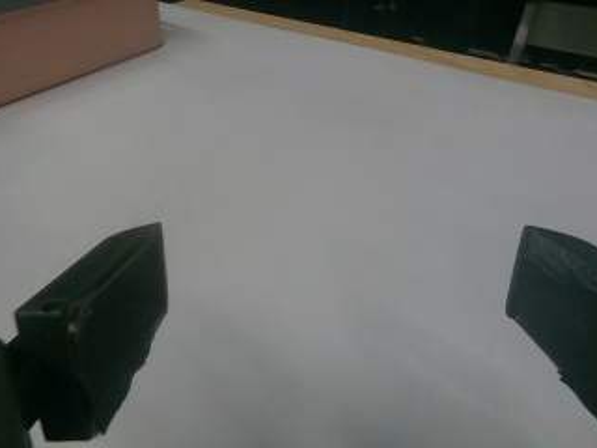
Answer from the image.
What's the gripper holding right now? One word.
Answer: Nothing
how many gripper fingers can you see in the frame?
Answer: Two fingers
At what distance from the camera does the spot at <474, 241> appear? In inches, please.
Answer: 9.4in
Distance of the spot seen at <32, 51> from the lens? In inches, please.
Answer: 14.6in
How far back from the lens is the spot at <56, 191>? In inches, please.
Answer: 11.1in
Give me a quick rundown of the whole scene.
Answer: Two dark gripper fingers are open over a plain, pale tabletop with nothing between them. Part of a pinkish-brown box-like object shows in the top left corner. A light wood-coloured edge runs along the far side of the table, with a dark background beyond it.
